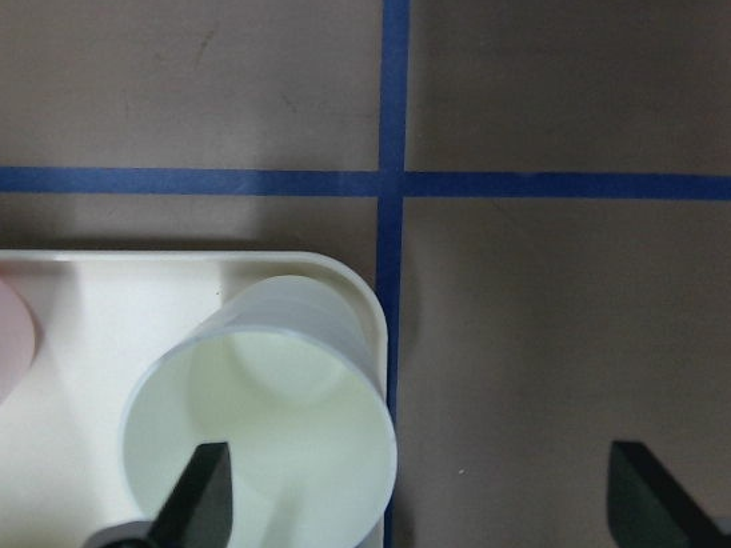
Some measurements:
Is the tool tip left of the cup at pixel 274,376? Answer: No.
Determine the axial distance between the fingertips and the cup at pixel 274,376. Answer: About 9.3cm.
